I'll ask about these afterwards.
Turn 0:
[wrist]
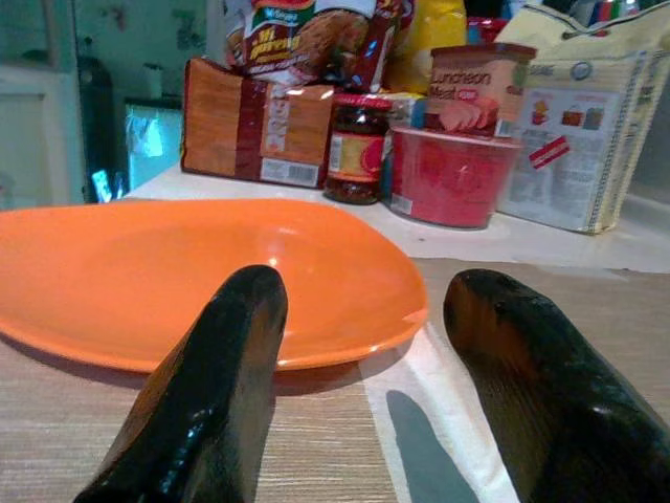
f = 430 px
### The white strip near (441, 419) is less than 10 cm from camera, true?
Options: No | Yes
No

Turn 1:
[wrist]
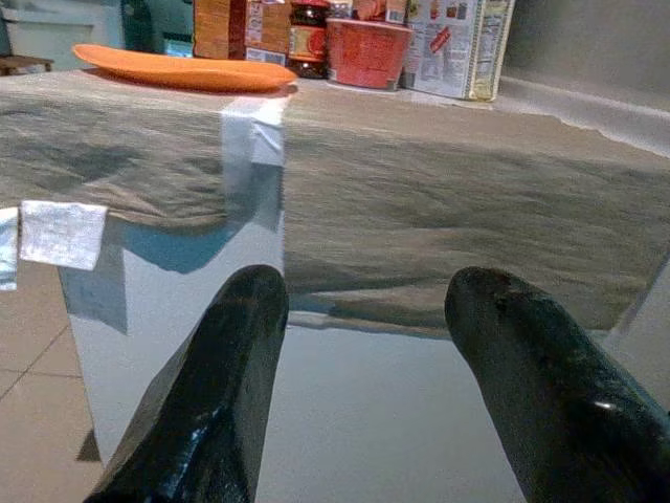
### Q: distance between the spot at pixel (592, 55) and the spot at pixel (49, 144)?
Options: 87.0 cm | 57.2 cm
57.2 cm

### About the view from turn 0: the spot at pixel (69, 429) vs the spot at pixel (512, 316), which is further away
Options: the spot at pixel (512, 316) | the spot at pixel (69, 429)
the spot at pixel (69, 429)

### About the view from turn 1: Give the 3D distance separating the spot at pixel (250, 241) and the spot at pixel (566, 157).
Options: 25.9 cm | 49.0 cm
25.9 cm

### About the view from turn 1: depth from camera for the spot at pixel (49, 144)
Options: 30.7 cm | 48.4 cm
30.7 cm

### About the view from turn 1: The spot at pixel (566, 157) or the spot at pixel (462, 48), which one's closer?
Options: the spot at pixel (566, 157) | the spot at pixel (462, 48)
the spot at pixel (566, 157)

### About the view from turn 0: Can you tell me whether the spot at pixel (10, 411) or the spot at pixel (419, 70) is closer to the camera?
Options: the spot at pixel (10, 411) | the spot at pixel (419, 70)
the spot at pixel (10, 411)

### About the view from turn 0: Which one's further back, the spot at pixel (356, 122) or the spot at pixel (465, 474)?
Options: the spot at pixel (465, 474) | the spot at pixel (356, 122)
the spot at pixel (356, 122)

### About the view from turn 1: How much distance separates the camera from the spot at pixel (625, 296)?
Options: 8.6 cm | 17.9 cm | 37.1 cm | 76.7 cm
37.1 cm

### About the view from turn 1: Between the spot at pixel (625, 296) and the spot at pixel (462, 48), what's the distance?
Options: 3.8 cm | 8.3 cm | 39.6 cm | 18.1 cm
39.6 cm

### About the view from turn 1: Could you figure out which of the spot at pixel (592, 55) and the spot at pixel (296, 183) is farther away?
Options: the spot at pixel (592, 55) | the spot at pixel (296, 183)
the spot at pixel (592, 55)

